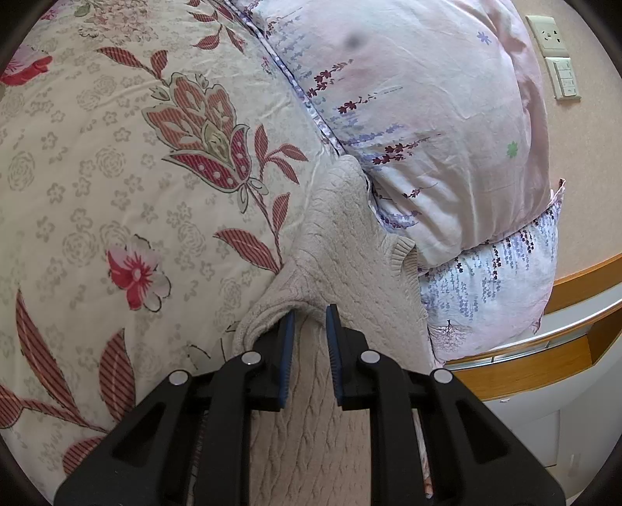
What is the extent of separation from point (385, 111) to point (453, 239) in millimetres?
208

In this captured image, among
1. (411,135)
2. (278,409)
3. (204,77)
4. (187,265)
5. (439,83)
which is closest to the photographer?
(278,409)

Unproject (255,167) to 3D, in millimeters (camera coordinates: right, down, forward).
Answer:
(-33, -52, 135)

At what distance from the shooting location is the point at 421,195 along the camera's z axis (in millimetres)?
247

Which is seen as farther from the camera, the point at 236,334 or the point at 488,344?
the point at 488,344

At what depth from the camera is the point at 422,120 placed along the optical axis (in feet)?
0.60

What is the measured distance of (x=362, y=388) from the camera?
0.220ft

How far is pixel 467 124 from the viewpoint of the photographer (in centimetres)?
17.3

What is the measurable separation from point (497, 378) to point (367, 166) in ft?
6.26

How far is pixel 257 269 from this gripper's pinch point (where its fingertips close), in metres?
0.04

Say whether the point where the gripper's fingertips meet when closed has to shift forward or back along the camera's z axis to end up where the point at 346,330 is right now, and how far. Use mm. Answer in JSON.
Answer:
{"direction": "back", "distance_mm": 35}

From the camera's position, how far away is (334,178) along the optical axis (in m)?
0.21

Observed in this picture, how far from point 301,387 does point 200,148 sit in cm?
13.4

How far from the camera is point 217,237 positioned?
0.10 m

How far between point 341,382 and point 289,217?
0.354ft

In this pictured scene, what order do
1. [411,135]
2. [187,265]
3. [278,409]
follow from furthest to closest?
[411,135], [187,265], [278,409]

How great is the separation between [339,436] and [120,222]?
0.17 metres

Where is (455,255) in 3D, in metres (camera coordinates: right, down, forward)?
(0.241, 0.002, 0.342)

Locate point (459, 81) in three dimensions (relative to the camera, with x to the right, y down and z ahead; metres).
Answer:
(0.141, -0.163, 0.146)

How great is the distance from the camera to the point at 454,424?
0.143 feet

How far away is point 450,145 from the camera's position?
195mm

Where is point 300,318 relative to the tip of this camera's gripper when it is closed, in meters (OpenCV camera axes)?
(-0.005, 0.000, -0.005)

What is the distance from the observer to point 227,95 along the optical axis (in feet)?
0.41

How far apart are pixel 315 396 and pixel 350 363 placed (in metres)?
0.06

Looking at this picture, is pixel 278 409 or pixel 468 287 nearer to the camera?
pixel 278 409

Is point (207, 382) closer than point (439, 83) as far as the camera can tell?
Yes

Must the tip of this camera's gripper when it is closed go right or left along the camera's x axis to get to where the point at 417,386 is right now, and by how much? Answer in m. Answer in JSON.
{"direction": "right", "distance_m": 0.037}
